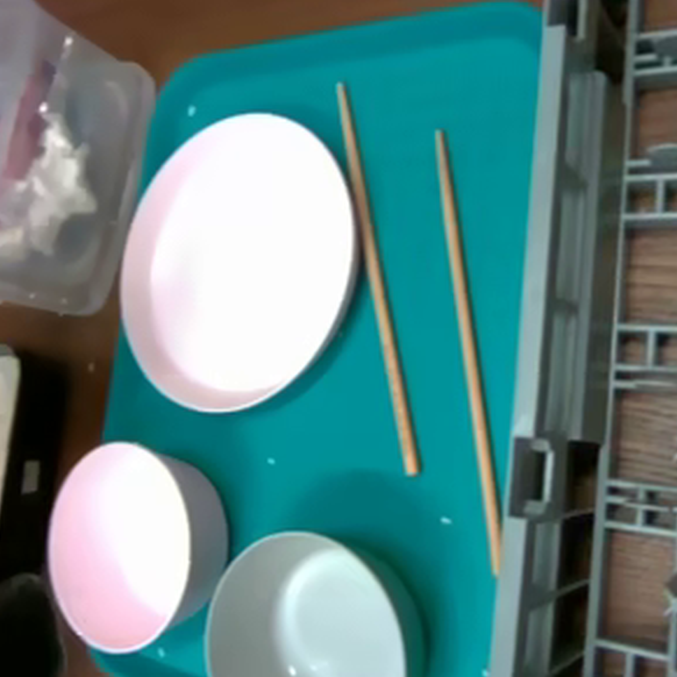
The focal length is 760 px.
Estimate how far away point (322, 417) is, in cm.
43.5
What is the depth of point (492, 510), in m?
0.372
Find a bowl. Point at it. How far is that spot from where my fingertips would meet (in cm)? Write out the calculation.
Where the fingertips would meet: at (413, 621), depth ≈ 9.5 cm
Bowl: at (138, 533), depth ≈ 47.3 cm
Forward = object depth − fingertip depth = 47.3 − 9.5 = 37.8 cm
Right of the fingertips ≈ -17.3 cm
Down from the fingertips ≈ 8.5 cm
Total distance = √(forward² + right² + down²) = √(37.8² + (-17.3)² + 8.5²) = 42.4 cm
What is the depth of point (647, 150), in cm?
33.7
